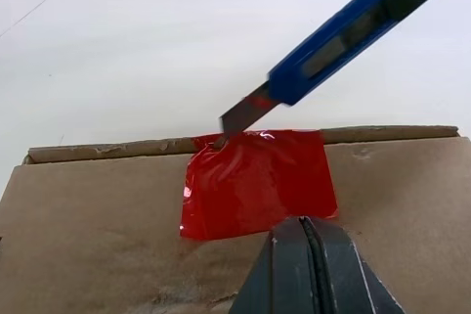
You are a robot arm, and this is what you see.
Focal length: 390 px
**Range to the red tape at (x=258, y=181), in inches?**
4.5 inches

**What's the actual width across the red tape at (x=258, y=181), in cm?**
4.3 centimetres

